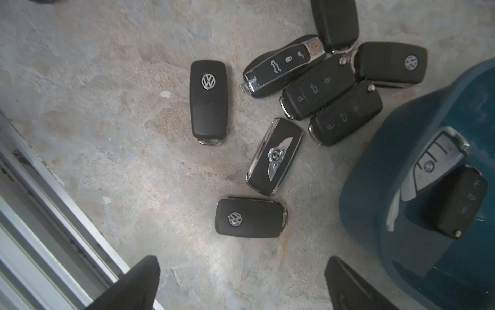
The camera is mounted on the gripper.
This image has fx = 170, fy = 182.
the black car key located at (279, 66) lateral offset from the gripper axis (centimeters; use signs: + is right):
3.3
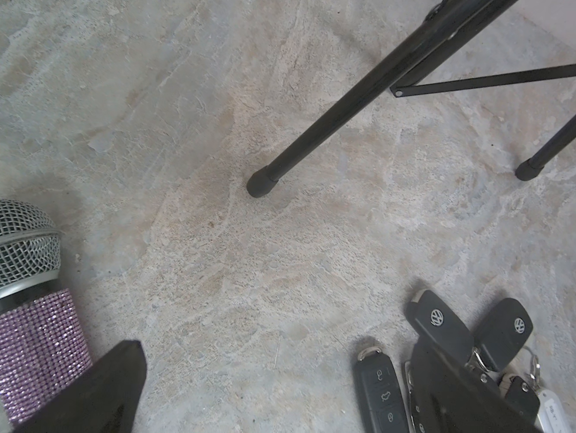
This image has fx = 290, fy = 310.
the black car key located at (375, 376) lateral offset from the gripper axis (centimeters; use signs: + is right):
7.2
